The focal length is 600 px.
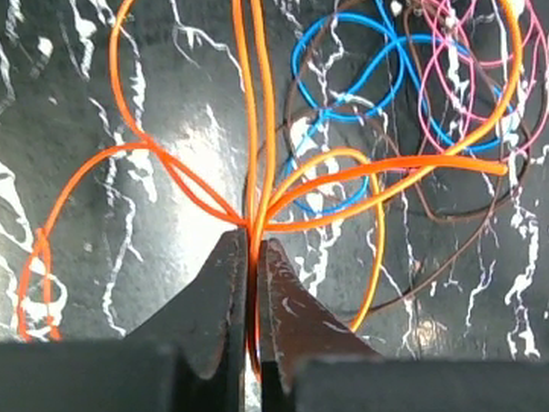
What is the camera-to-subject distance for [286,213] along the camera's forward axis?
325 mm

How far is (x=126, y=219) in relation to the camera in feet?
0.991

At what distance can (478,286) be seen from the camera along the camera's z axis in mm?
369

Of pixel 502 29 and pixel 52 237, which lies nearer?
pixel 52 237

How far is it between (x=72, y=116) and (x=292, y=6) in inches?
5.04

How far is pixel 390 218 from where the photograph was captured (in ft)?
1.132

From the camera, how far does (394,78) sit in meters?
0.333

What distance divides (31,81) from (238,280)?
0.703 feet

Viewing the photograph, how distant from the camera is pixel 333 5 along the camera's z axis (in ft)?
1.042

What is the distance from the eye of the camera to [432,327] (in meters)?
0.363

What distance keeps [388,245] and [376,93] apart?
0.088 m

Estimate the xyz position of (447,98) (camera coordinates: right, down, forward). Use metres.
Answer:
(0.101, -0.063, 0.345)

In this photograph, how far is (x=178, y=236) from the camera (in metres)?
0.311

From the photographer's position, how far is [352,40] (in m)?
0.323

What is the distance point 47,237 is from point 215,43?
0.129 meters

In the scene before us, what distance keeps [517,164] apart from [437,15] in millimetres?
106

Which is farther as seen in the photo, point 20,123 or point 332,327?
point 20,123

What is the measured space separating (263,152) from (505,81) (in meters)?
0.157

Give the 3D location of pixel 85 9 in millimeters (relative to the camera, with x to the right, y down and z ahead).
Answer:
(-92, -96, 282)

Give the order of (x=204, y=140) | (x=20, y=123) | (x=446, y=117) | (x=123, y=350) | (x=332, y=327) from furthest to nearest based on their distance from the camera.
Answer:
1. (x=446, y=117)
2. (x=204, y=140)
3. (x=20, y=123)
4. (x=332, y=327)
5. (x=123, y=350)

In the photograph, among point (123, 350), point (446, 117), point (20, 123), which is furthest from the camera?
point (446, 117)

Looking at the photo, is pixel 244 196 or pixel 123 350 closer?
pixel 123 350

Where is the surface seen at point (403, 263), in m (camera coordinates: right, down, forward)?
(0.076, 0.034, 0.352)
